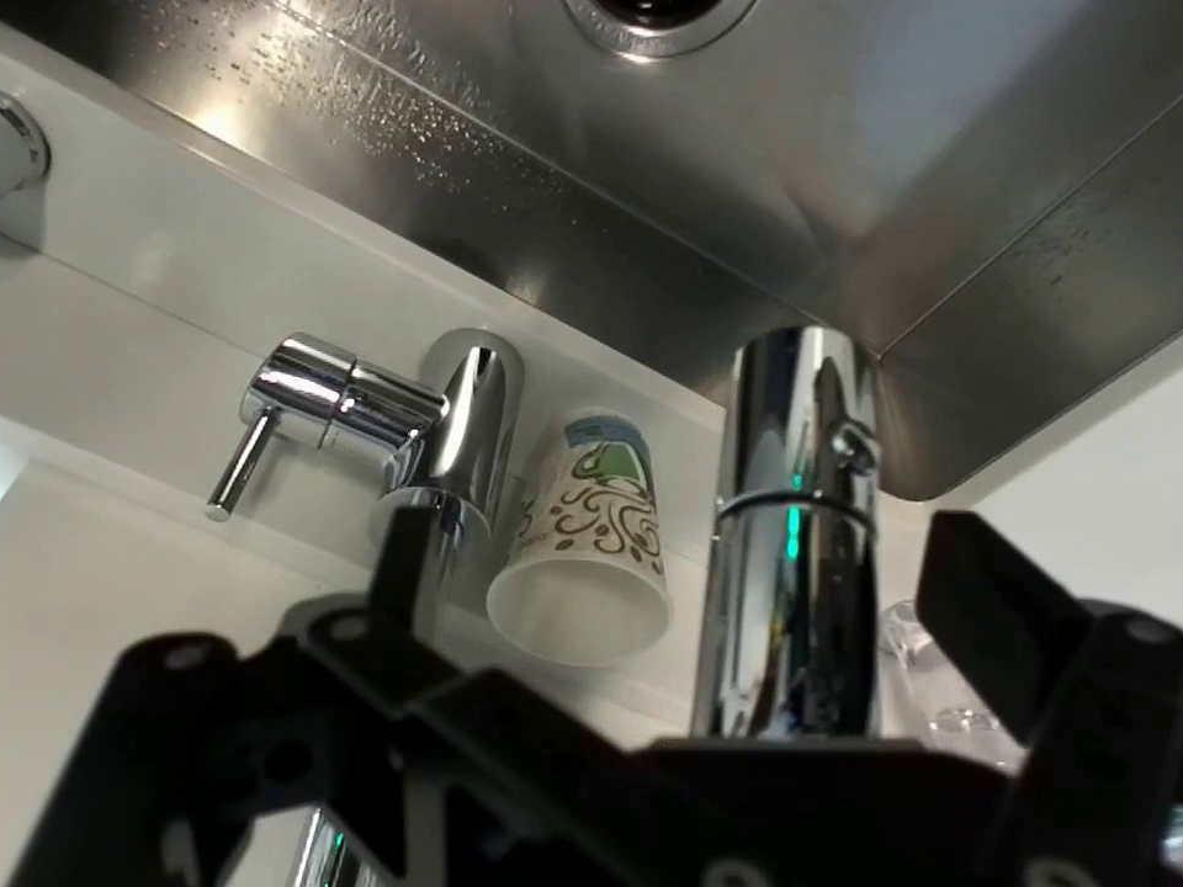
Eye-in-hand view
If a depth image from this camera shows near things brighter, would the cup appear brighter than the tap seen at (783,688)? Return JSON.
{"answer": "no"}
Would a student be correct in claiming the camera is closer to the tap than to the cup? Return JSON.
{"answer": "yes"}
